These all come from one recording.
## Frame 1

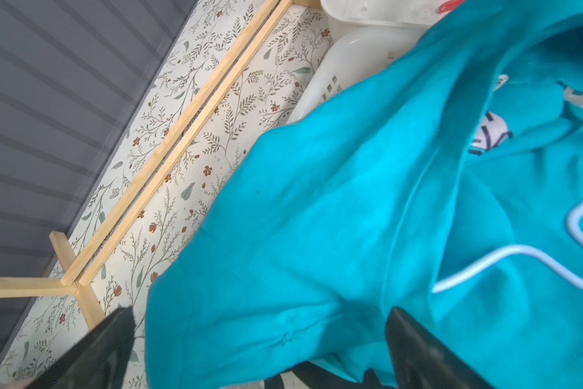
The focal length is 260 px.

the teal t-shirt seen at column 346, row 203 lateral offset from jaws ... right: 4.5 cm
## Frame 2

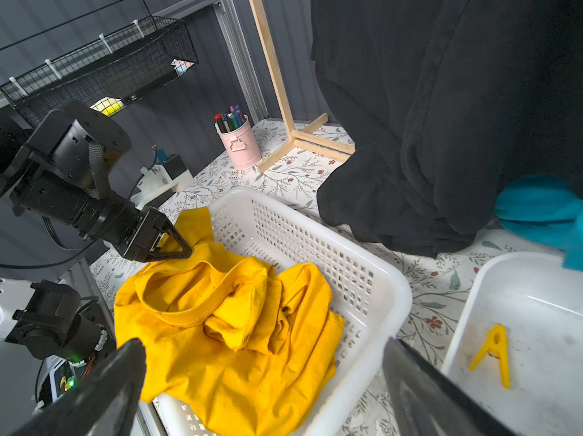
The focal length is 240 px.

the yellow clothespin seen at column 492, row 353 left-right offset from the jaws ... right: 24.0 cm
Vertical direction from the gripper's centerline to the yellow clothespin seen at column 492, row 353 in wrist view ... down
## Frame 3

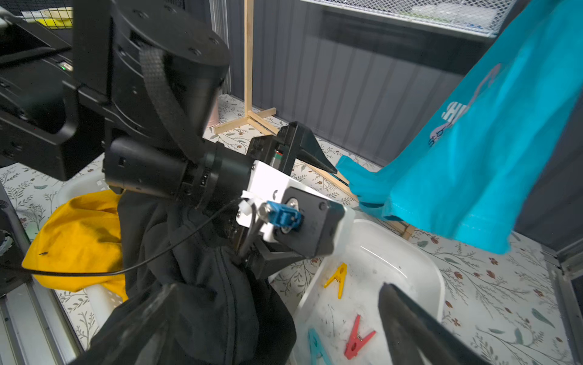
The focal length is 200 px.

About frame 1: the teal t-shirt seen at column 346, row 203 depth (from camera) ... 13.1 cm
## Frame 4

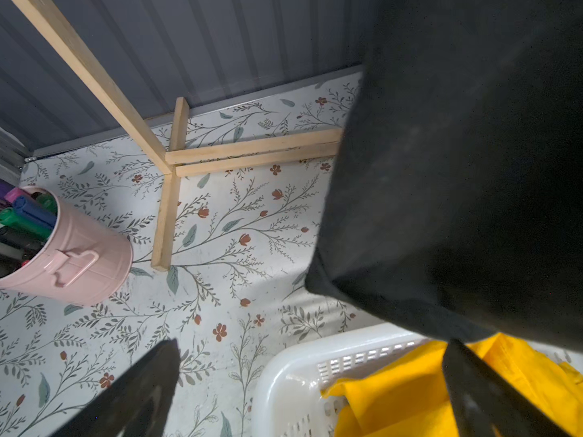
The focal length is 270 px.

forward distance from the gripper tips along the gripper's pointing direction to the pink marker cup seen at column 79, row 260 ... 15.7 cm
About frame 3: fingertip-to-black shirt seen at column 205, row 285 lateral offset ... left: 7.8 cm
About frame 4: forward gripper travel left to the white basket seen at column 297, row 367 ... 6.3 cm
